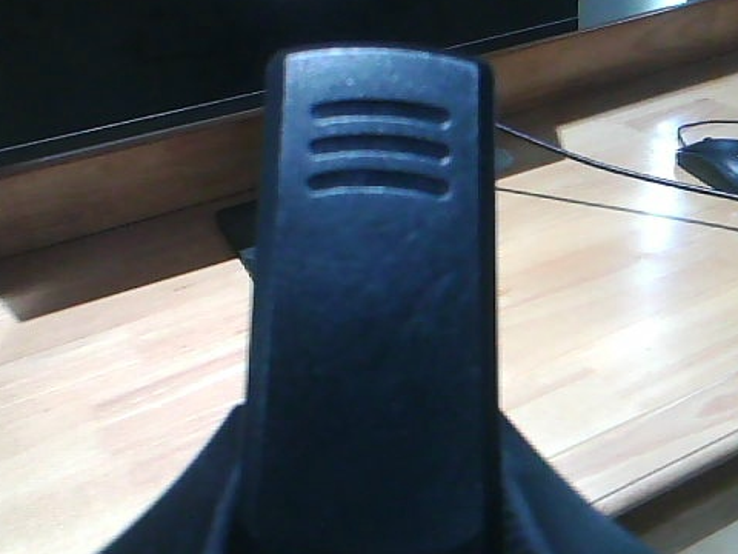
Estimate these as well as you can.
Is the bench seen at (x=660, y=313) or is the mouse seen at (x=724, y=159) the farther one from the camera?
[A] the bench
[B] the mouse
B
When you look at this picture and think about how far things are from the camera, which would you say is nearer, the stapler seen at (x=371, y=266) or the surface at (x=706, y=497)?
[A] the stapler seen at (x=371, y=266)
[B] the surface at (x=706, y=497)
A
Distance of the surface at (x=134, y=277) from the lens?
[A] 256 cm
[B] 487 cm
[C] 134 cm
[D] 71 cm
D
From this vantage point, how far off is the surface at (x=400, y=347)?
[A] 10 cm
[B] 21 cm
A
So how far is the bench seen at (x=660, y=313) from the stapler seen at (x=371, y=266)?
[A] 55 cm
[B] 34 cm
[C] 22 cm
A
How far is the surface at (x=342, y=540) from where the picture was taken?
[A] 4 cm
[B] 9 cm
[C] 19 cm
[D] 39 cm
B
From where this photo was taken, how far away is the surface at (x=269, y=48)?
[A] 28 cm
[B] 60 cm
B
Looking at this photo, would you say the surface at (x=605, y=242) is nearer to the camera than the surface at (x=56, y=382)?
[A] No
[B] Yes
A
